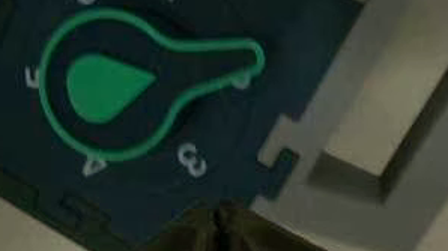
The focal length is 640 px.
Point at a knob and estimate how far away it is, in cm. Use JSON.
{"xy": [125, 87], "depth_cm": 17.8}
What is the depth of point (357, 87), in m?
0.183
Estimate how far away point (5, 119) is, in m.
0.215
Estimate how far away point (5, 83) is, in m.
0.212
